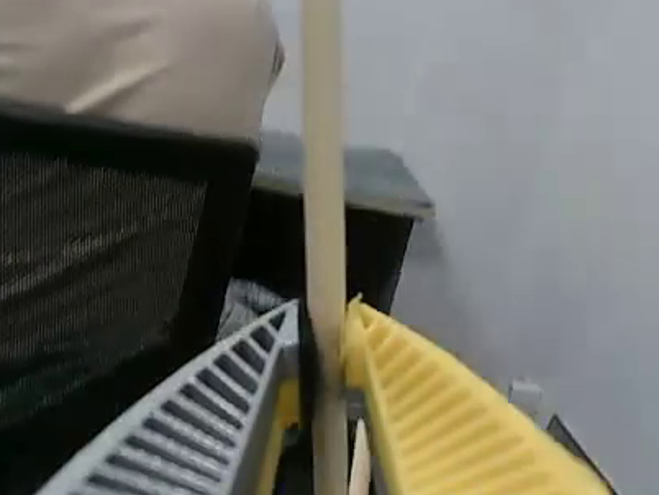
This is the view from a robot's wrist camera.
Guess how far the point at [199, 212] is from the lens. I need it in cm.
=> 55.0
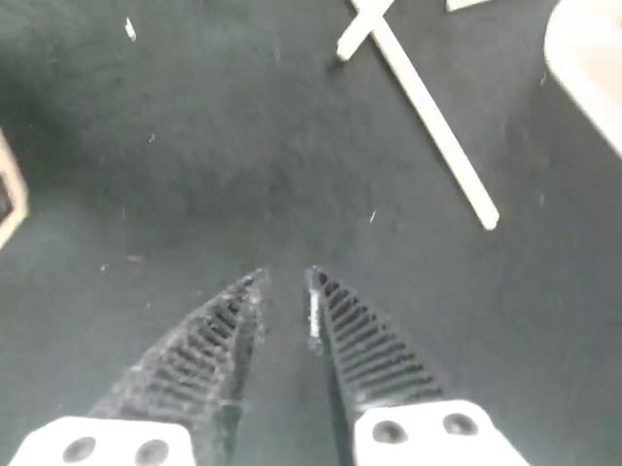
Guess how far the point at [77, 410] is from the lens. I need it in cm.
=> 17.1
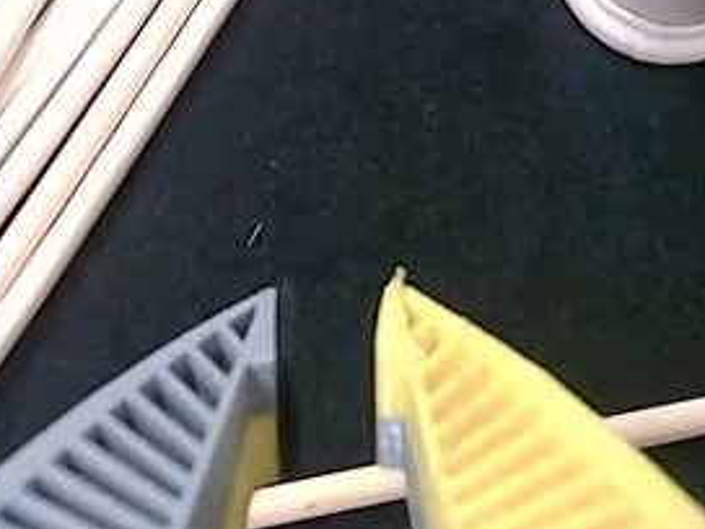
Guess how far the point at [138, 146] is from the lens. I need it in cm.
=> 20.8
